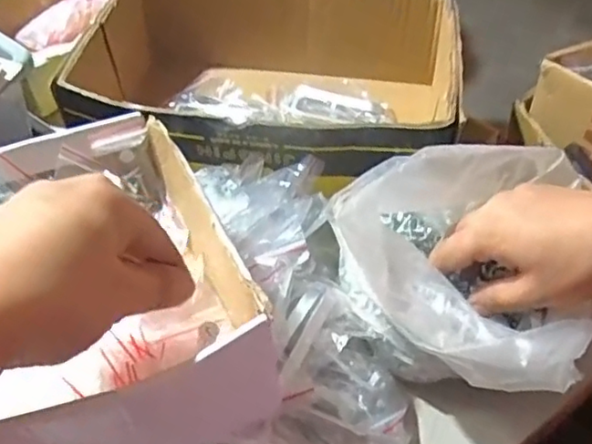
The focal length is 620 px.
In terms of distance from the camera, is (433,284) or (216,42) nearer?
(433,284)

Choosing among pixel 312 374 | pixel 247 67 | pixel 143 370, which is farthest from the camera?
pixel 247 67

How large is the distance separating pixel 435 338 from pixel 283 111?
35.2cm

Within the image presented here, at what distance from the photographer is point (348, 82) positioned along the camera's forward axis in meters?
0.665

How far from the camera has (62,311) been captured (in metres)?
0.212

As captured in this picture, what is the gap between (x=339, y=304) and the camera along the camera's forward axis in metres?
0.439

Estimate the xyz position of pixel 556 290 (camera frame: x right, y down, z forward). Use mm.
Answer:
(149, 39, 353)

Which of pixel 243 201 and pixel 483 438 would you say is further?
pixel 243 201

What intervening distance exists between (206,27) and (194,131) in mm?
225

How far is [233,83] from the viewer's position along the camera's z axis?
0.677m

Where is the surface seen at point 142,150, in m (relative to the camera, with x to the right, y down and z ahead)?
(-0.107, -0.050, 0.433)

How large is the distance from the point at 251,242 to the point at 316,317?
6.9 centimetres

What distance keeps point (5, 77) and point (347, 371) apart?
12.43 inches

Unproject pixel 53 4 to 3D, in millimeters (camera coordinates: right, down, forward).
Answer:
(-301, -271, 769)

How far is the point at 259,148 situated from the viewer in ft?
1.707

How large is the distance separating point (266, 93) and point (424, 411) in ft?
1.249

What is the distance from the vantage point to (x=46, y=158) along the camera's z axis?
41.2 cm

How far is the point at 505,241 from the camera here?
36.1 cm

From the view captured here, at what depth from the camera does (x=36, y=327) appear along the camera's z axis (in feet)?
0.675

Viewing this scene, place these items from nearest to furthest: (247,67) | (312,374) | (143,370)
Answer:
(143,370)
(312,374)
(247,67)

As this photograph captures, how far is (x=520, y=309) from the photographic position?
377 millimetres

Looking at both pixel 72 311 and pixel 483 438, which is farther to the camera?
pixel 483 438

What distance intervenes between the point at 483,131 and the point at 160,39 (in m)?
0.752
